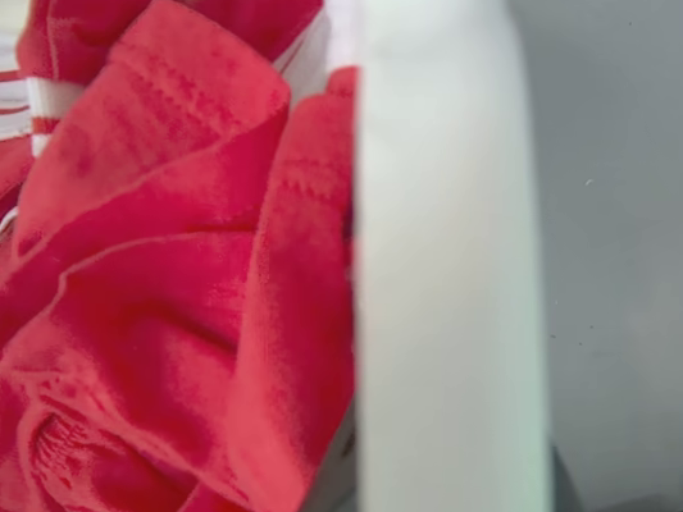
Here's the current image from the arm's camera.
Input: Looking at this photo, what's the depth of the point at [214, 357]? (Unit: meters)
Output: 0.157 meters
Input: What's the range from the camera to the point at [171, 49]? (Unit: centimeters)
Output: 18.1 centimeters
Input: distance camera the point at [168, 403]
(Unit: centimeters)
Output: 15.8 centimeters
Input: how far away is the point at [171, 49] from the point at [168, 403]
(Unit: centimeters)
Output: 9.3 centimeters
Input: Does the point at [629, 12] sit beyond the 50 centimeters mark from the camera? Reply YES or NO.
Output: NO
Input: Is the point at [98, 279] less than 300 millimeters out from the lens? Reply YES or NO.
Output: YES
